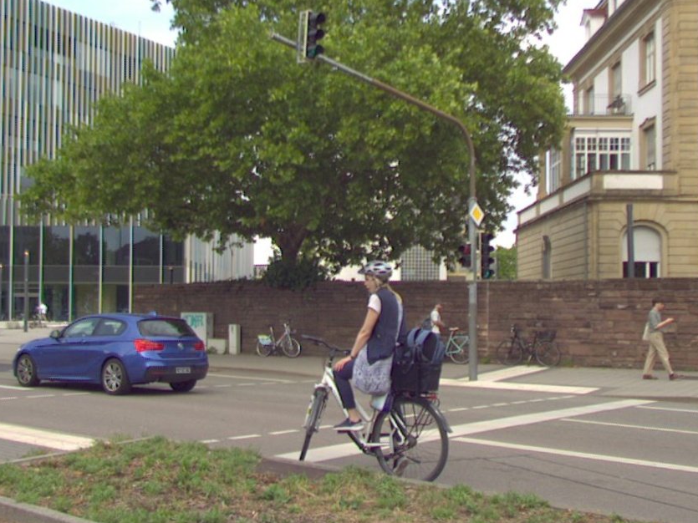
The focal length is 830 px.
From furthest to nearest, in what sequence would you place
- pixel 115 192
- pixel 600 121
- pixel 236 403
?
pixel 600 121 > pixel 115 192 > pixel 236 403

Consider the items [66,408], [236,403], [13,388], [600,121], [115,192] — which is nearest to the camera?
[66,408]

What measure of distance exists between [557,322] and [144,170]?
12413 mm

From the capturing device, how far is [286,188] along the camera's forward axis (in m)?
22.4

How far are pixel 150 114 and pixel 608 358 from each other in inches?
529

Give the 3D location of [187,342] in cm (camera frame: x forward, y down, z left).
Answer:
(1336, 127, 262)

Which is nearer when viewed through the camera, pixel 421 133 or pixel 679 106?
pixel 421 133

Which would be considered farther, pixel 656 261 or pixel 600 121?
pixel 600 121

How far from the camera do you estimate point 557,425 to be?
11274 millimetres

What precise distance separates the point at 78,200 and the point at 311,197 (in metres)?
7.46

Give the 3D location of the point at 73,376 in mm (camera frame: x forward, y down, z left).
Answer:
(14709, 2016, 4961)

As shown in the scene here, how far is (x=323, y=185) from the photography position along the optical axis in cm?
2367

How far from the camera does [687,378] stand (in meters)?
19.5

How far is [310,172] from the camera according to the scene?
22476 millimetres

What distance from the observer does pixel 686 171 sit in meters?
34.7

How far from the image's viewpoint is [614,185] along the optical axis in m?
34.7

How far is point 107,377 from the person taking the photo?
46.4 feet

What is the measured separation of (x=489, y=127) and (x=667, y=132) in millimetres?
13388

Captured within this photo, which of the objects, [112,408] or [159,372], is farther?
[159,372]

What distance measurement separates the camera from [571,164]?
39817mm

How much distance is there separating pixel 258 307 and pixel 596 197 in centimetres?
1534

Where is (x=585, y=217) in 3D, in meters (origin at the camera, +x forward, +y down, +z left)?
(35.04, -1.75, -9.71)

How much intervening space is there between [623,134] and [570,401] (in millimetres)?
27244
